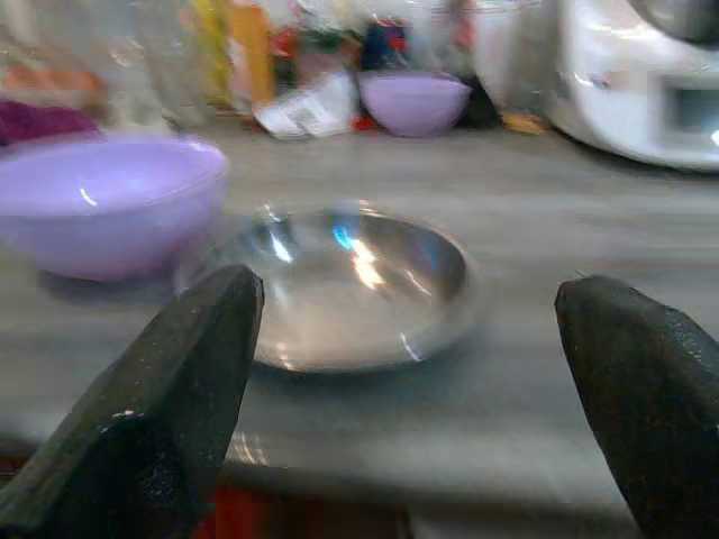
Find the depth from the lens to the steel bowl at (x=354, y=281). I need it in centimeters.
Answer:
27.2 centimeters
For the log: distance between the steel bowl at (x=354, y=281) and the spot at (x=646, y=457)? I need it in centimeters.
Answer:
20.7 centimeters
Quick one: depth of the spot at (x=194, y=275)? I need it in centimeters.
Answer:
24.2 centimeters
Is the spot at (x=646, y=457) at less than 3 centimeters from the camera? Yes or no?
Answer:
no
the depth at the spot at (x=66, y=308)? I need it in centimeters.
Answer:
25.6 centimeters
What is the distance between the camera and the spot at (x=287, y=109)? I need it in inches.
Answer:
23.9 inches
